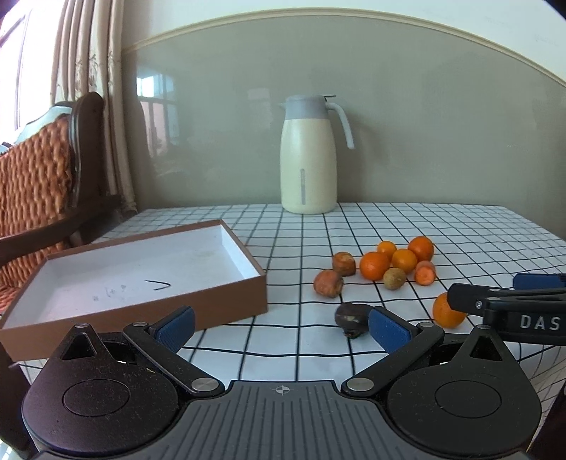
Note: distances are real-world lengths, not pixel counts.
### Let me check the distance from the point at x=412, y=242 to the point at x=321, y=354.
8.7 inches

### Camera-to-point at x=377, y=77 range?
22.6 inches

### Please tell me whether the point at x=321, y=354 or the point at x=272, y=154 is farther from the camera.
the point at x=272, y=154

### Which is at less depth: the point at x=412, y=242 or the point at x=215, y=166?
the point at x=412, y=242

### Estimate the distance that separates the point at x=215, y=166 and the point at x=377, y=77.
20.4 inches

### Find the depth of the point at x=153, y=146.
27.4 inches

